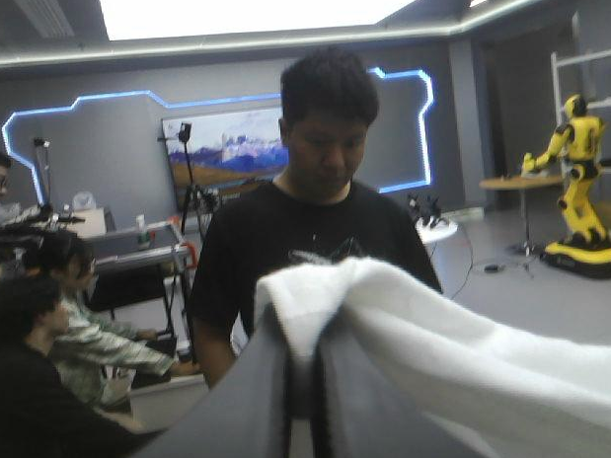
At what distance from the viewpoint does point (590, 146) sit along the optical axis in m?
4.354

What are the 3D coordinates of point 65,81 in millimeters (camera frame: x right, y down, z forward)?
(-2819, -1740, 5698)

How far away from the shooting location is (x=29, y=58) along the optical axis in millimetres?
5483

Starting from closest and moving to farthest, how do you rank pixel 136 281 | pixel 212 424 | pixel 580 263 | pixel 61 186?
pixel 212 424 < pixel 136 281 < pixel 580 263 < pixel 61 186

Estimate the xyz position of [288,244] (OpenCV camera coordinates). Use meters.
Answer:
(-0.030, 0.027, 0.858)

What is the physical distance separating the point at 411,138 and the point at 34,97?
4.608m

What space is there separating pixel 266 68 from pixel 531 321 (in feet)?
14.254

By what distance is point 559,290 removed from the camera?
3.762 metres

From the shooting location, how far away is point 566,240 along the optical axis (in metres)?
4.466

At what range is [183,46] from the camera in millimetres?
5779

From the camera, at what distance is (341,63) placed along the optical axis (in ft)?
2.513

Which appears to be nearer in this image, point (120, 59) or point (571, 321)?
point (571, 321)

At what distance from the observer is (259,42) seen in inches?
234.32

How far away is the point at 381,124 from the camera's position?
629.9 cm

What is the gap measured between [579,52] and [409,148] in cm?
211.5

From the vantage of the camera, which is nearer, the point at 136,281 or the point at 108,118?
the point at 136,281

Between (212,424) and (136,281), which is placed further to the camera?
(136,281)

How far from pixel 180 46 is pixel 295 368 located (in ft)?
20.597

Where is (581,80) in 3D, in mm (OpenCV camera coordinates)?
(2943, -1589, 5219)

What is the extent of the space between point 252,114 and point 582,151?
360.8 cm

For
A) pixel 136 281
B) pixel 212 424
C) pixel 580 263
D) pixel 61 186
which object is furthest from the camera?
pixel 61 186

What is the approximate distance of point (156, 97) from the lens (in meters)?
5.870

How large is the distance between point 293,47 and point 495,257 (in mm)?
3566
